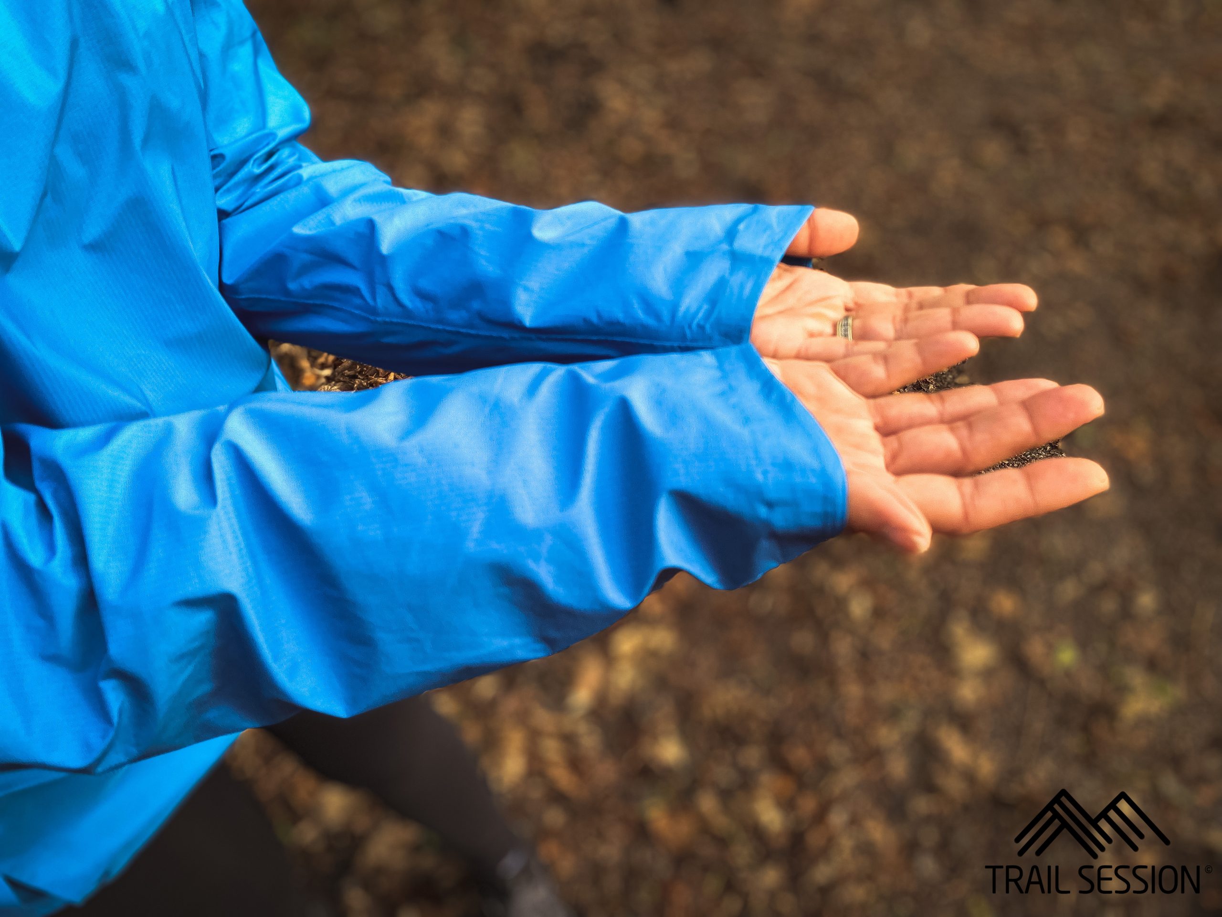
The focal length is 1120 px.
Where along the depth axis is the jacket cuff seen at (788, 459), counting from the camera? Tell me briefly.
Answer:
Its depth is about 46 cm.
how far is pixel (146, 158) from the jacket cuff seen at (788, 459) in real life
Tell me briefly.
Answer:
Around 30 cm.
At what distance from the camera does pixel (647, 439) appear? Tell me briefly.
Answer:
I'd estimate 47 cm.
